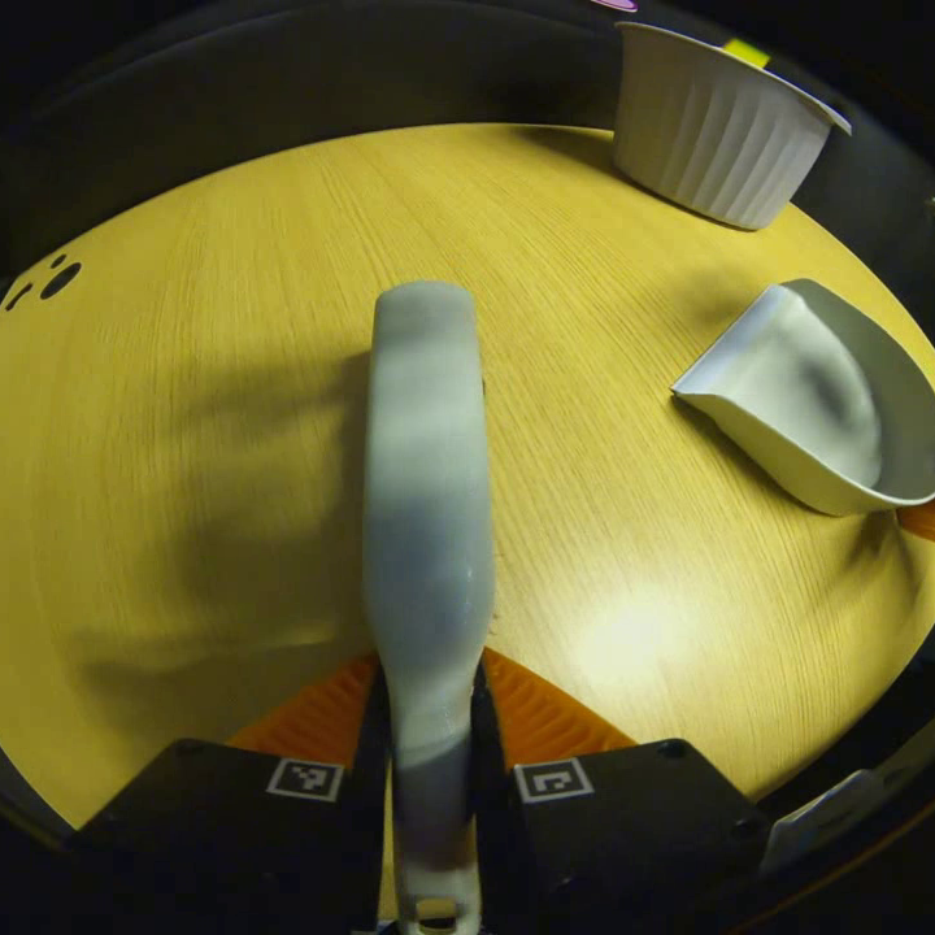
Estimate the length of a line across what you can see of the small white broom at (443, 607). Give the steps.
Real span: about 3.5 cm
Edge pixels: (365, 607), (491, 607)
Span in the image = 491 - 365 = 126 px
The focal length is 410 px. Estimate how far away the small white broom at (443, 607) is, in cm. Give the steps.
Depth = focal length * real span / span in the image = 410 * 3.5 / 126 = 11.4 cm
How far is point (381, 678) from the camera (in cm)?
11.6
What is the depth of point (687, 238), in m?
0.194
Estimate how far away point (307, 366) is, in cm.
17.6
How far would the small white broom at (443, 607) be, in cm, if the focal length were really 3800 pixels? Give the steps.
Depth = focal length * real span / span in the image = 3800 * 3.5 / 126 = 105.6 cm
